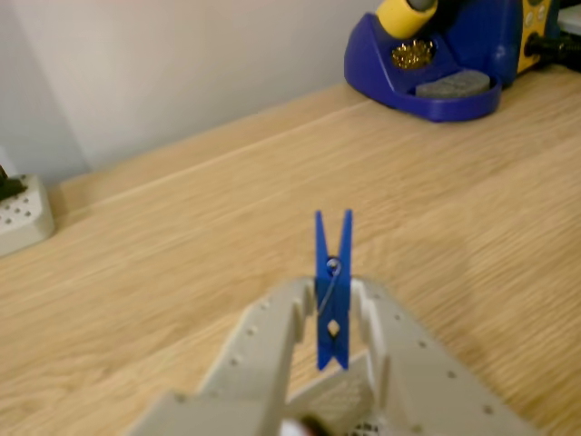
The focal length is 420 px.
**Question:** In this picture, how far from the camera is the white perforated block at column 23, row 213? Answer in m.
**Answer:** 0.28 m

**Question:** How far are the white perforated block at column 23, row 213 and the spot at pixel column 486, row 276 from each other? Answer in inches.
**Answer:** 13 in

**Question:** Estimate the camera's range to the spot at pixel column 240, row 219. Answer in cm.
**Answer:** 28 cm

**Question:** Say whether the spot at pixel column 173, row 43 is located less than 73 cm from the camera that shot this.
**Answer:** yes

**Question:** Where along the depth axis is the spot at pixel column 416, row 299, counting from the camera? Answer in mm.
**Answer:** 201 mm

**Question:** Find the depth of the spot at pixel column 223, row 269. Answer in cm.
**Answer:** 24 cm

